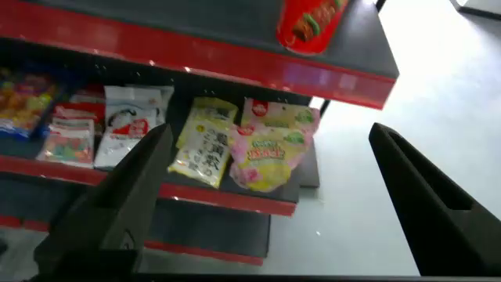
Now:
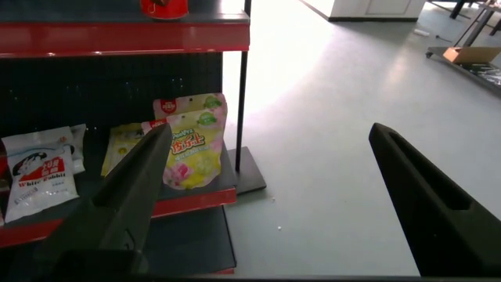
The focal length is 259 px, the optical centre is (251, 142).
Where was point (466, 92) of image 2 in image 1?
out of view
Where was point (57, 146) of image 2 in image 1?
[146, 106]
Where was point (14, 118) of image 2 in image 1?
[117, 66]
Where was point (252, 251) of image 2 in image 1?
[285, 245]
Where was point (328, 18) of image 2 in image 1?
[459, 7]
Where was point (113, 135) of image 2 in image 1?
[195, 107]
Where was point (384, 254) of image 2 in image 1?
out of view
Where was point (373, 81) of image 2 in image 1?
[485, 105]
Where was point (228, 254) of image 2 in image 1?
[264, 243]
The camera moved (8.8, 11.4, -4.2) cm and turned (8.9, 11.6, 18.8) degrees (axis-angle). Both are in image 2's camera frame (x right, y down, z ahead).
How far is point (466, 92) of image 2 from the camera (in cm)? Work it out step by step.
Match in image 1: out of view, so can't triangulate
Depth by eye: about 236.7 cm
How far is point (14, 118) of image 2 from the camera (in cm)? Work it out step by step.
Match in image 1: (117, 66)
Lens distortion: small
With the camera's turn undone = (117, 66) rotated by (-8.9, -11.6, -18.8) degrees = (32, 161)
Disparity in y = 161 - 118 = 43 px
Pixels from centre = 161 - 142 = 19 px
Depth = (focal length * move down - pixels from centre * move ahead) / disparity = (259 * 11.4 - 19 * (-4.2)) / 43 = (2952.6 - (-79.8)) / 43 = 3032.4 / 43 = 70.5 cm
